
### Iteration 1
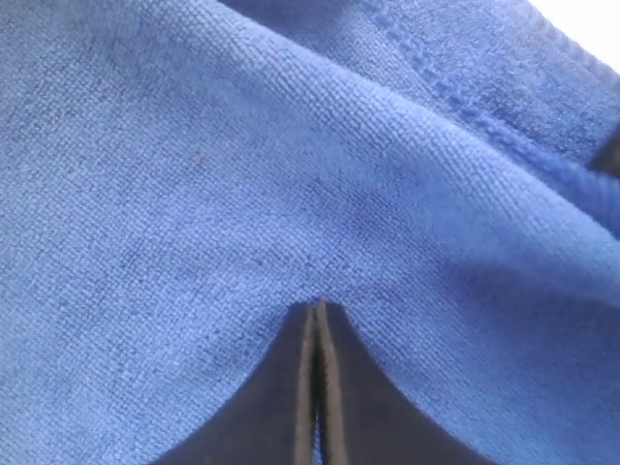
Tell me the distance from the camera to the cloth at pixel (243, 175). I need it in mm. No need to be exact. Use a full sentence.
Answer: The camera is separated from the cloth at pixel (243, 175) by 117 mm.

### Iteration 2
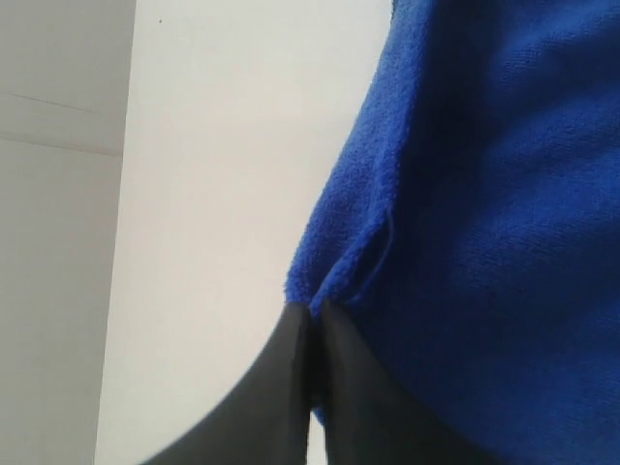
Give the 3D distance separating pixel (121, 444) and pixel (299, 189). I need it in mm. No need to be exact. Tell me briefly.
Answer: The Euclidean distance from pixel (121, 444) to pixel (299, 189) measures 256 mm.
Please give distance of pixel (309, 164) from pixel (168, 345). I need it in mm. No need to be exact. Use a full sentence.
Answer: The vector from pixel (309, 164) to pixel (168, 345) has a length of 173 mm.

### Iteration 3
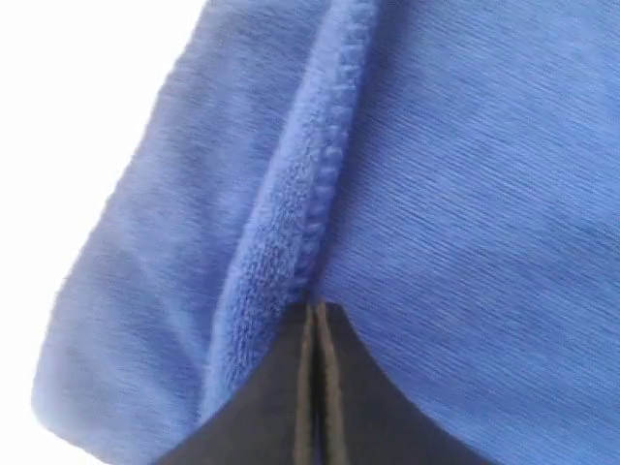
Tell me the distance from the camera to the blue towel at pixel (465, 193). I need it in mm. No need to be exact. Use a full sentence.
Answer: Relative to the camera, the blue towel at pixel (465, 193) sits at a depth of 121 mm.
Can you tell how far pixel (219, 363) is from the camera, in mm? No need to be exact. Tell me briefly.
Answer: In camera coordinates, pixel (219, 363) has a depth of 119 mm.
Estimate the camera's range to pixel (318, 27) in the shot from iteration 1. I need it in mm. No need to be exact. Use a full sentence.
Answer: Pixel (318, 27) in the shot from iteration 1 sits 122 mm from the camera.

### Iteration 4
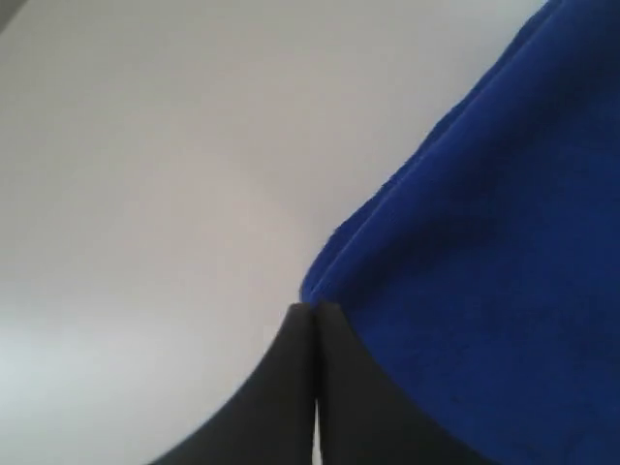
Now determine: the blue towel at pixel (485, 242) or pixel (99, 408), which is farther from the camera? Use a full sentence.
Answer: Checking the blue towel at pixel (485, 242) against pixel (99, 408), the farther from the camera turns out to be pixel (99, 408).
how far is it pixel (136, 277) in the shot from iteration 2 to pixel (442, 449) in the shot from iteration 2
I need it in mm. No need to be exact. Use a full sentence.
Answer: Measured point to point, pixel (136, 277) in the shot from iteration 2 and pixel (442, 449) in the shot from iteration 2 are 346 mm apart.
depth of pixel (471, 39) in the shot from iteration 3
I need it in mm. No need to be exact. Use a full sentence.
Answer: The depth of pixel (471, 39) in the shot from iteration 3 is 122 mm.
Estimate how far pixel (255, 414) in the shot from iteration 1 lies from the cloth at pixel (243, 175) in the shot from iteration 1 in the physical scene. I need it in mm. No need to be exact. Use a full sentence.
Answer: The distance separating the cloth at pixel (243, 175) in the shot from iteration 1 and pixel (255, 414) in the shot from iteration 1 is roughly 61 mm.
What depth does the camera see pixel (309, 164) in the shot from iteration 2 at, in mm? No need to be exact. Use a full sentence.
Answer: The camera is separated from pixel (309, 164) in the shot from iteration 2 by 260 mm.
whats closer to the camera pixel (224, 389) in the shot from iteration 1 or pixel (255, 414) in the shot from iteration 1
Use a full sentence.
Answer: Between pixel (224, 389) in the shot from iteration 1 and pixel (255, 414) in the shot from iteration 1, the one closer to the camera is pixel (255, 414) in the shot from iteration 1.
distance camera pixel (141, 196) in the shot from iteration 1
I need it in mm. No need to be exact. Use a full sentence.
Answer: Pixel (141, 196) in the shot from iteration 1 has a depth from the camera of 115 mm.
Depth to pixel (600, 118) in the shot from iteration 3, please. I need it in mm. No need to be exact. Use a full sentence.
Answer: Pixel (600, 118) in the shot from iteration 3 sits 122 mm from the camera.
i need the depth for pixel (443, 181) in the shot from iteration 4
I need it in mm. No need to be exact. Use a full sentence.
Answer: The scene depth at pixel (443, 181) in the shot from iteration 4 is 187 mm.
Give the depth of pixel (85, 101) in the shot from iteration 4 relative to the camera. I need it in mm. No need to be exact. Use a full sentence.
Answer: Pixel (85, 101) in the shot from iteration 4 lies at roughly 292 mm from the camera.
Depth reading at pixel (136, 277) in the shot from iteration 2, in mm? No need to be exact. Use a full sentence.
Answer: Pixel (136, 277) in the shot from iteration 2 has a depth from the camera of 372 mm.
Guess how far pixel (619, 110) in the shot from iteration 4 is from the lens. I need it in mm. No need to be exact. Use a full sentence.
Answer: The range from the camera to pixel (619, 110) in the shot from iteration 4 is 177 mm.
